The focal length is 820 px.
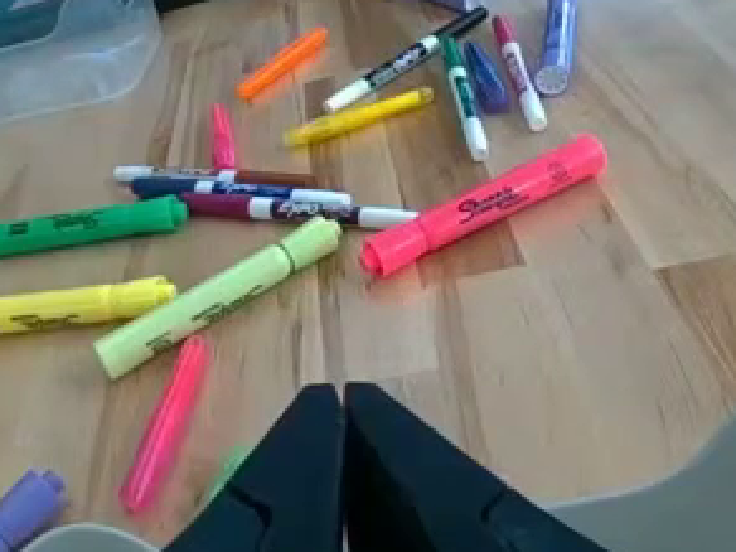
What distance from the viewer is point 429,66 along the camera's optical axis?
0.512 metres

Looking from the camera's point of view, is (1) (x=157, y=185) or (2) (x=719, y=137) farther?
(1) (x=157, y=185)

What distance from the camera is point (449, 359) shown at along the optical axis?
12.35 inches

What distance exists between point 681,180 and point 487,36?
0.199 metres

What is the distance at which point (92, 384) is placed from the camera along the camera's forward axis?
0.339 metres

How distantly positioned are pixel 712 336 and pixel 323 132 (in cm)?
24.2

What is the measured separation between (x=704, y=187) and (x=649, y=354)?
103 millimetres

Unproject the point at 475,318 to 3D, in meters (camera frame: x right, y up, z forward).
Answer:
(0.041, -0.017, 0.328)

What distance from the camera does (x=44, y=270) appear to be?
0.417m

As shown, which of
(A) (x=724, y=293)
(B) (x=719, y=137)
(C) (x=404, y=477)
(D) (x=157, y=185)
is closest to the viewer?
(C) (x=404, y=477)

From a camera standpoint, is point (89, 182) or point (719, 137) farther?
point (89, 182)

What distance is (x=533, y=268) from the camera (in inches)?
13.58

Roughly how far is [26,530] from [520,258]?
0.726ft

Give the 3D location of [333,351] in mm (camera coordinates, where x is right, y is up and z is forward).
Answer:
(-14, -30, 329)

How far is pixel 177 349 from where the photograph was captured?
348 mm

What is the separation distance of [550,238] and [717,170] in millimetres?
80

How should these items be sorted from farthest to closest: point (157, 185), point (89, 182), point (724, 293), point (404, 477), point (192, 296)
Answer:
point (89, 182) > point (157, 185) > point (192, 296) > point (724, 293) > point (404, 477)

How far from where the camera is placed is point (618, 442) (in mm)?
271

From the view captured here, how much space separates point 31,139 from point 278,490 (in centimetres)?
55.1

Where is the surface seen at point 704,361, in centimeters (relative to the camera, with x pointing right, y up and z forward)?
(11.3, -2.9, 29.1)

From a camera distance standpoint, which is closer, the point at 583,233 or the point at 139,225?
the point at 583,233

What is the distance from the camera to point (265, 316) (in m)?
0.354

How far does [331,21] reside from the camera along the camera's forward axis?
61.1 centimetres
